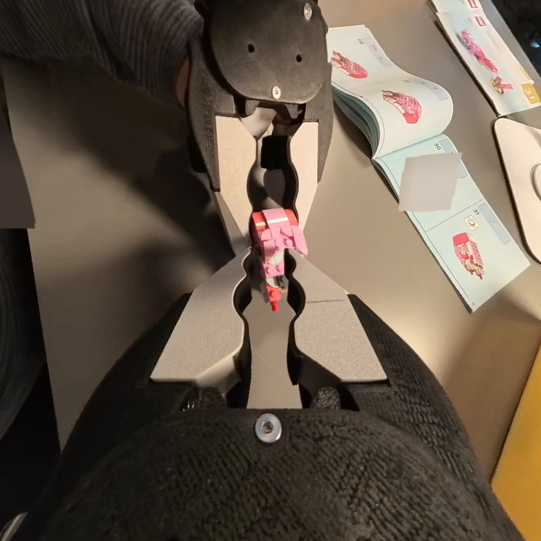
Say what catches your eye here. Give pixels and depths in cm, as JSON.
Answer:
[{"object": "open pale blue instruction booklet", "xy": [424, 146], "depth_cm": 28.0}]

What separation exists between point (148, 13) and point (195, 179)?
0.102 m

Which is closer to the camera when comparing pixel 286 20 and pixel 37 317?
pixel 286 20

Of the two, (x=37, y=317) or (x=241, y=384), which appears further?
(x=37, y=317)

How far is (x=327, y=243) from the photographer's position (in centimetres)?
21.9

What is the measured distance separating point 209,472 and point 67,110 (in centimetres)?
28.0

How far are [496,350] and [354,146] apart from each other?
0.858ft

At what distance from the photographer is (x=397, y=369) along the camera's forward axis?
0.066 metres

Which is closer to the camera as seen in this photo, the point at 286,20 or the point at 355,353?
the point at 355,353

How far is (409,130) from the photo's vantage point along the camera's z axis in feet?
0.840

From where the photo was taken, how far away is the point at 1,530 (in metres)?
0.208

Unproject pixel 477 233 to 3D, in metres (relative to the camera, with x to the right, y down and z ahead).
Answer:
(0.245, -0.044, 0.268)

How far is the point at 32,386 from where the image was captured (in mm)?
213

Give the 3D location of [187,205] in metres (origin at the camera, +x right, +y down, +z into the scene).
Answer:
(-0.072, -0.056, 0.197)

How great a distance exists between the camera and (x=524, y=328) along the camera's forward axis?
24.9cm

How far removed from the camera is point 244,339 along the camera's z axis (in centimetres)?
7.6

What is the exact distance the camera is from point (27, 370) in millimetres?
203

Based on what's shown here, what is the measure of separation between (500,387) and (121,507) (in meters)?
0.319
